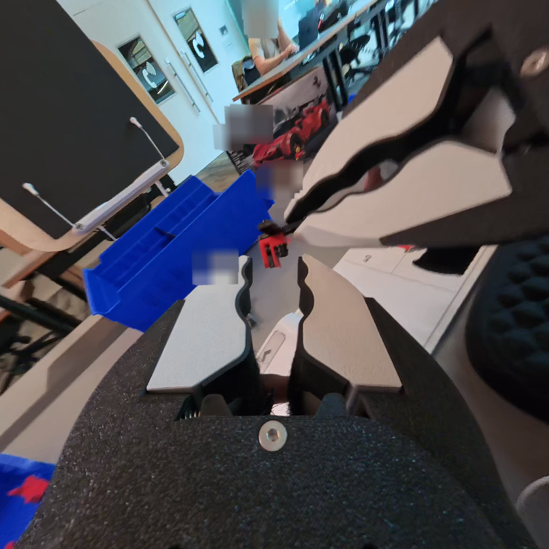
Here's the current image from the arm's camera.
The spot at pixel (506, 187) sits 7.3 cm from the camera.
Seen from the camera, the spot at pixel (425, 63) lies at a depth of 8.8 cm.
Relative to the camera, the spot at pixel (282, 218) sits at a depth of 42.6 cm.
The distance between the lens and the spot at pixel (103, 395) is 6.2 cm.
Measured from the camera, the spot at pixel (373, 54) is 315.6 cm away.
